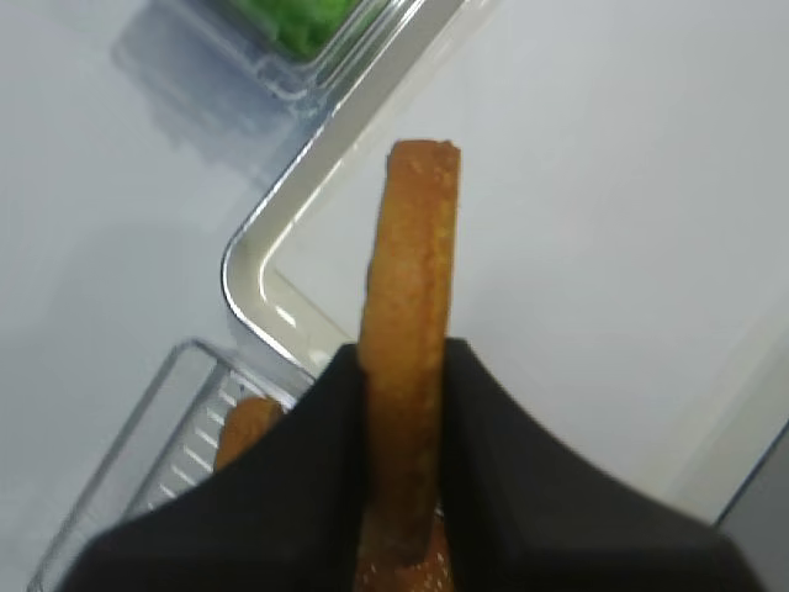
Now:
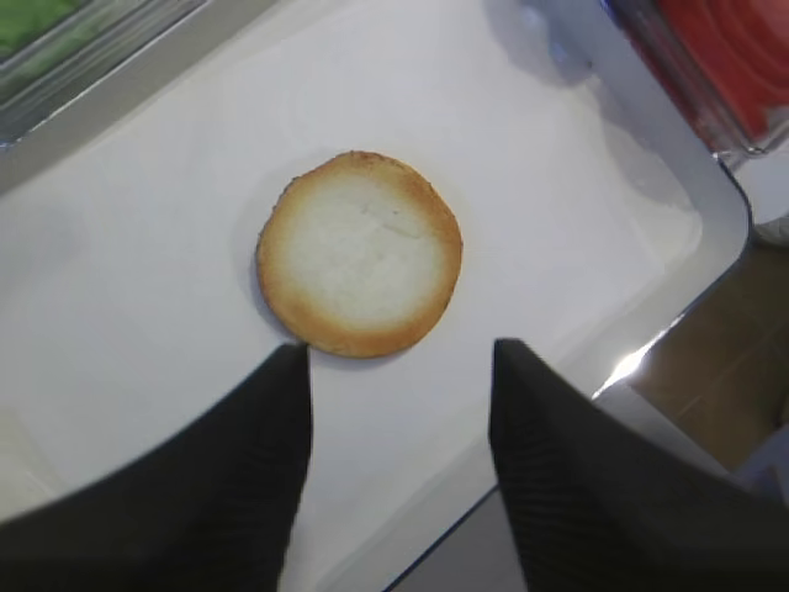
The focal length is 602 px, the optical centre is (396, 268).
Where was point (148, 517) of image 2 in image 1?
on the gripper
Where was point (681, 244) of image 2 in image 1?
out of view
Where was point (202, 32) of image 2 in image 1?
out of view
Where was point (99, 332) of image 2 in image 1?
hidden
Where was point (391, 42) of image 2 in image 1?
out of view
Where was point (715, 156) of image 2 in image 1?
out of view
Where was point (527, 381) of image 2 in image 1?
on the gripper
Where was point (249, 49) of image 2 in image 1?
out of view
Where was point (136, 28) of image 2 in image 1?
out of view
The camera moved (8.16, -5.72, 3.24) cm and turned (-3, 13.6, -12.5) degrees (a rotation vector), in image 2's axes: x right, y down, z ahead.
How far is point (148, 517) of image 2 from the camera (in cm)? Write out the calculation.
Match in image 1: it moves with the camera, so can't triangulate
Estimated depth ≈ 6.1 cm
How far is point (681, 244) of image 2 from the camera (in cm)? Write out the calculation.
Match in image 1: out of view, so can't triangulate
Estimated depth ≈ 32.8 cm
